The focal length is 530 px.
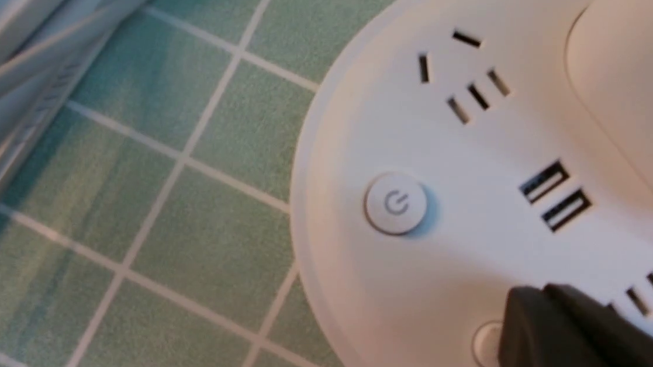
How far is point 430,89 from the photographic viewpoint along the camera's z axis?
132 mm

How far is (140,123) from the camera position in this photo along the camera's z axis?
16.8cm

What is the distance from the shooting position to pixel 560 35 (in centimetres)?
13.2

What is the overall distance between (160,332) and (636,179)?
13.6cm

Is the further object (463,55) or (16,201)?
(16,201)

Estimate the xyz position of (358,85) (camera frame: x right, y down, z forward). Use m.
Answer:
(0.008, -0.025, 0.135)

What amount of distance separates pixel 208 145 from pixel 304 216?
50mm

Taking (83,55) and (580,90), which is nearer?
(580,90)

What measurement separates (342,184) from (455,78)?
0.039m

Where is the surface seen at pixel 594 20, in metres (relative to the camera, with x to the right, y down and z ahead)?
(0.062, -0.038, 0.122)

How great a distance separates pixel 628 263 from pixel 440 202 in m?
0.046

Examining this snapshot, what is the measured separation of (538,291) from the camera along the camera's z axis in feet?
0.378

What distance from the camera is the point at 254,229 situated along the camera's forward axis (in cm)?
16.2

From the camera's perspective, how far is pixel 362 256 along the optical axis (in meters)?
0.128

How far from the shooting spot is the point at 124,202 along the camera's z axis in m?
0.165

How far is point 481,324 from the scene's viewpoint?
0.407ft

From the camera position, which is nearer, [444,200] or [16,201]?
[444,200]

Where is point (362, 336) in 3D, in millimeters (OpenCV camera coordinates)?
(9, 37, 127)

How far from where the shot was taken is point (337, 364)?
156 millimetres

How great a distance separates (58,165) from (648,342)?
0.163 m

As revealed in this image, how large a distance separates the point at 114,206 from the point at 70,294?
0.029 m
